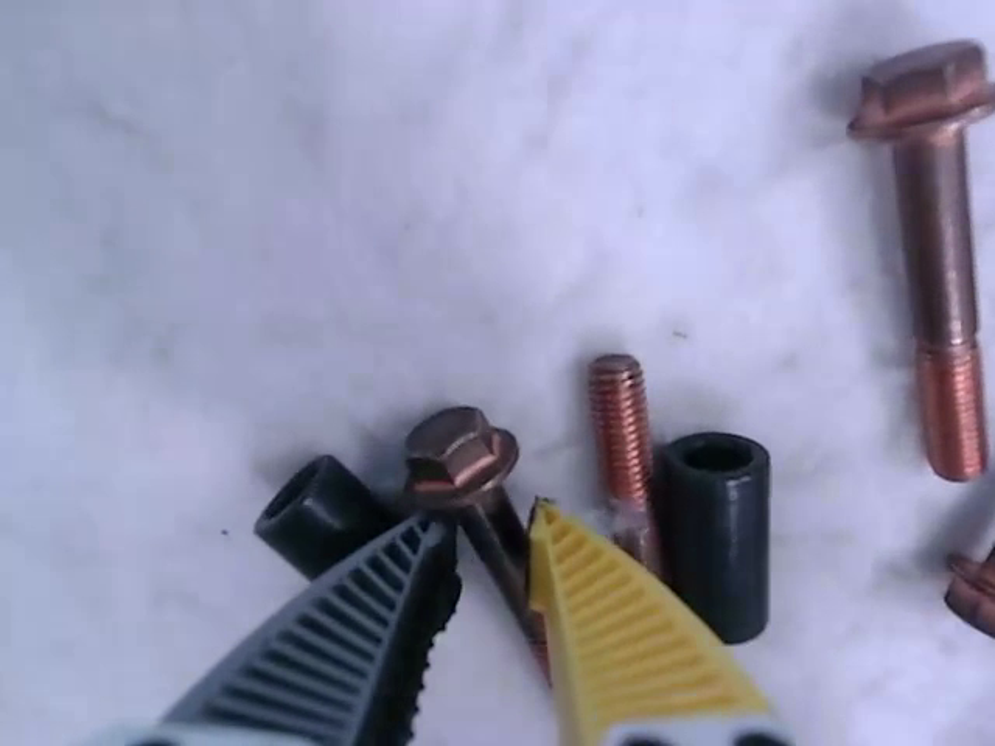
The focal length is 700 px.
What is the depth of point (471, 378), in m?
0.121
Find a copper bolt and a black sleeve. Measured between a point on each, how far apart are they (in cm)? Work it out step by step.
Copper bolt: at (462, 454), depth ≈ 11.0 cm
Black sleeve: at (316, 515), depth ≈ 11.2 cm
Gap across the image ≈ 2.5 cm
Depth gap = 11.2 − 11.0 = 0.2 cm
Distance = √(gap across the image² + depth gap²) = √(2.5² + 0.2²) = 2.5 cm
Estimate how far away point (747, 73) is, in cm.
10.8
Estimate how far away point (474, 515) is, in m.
0.116
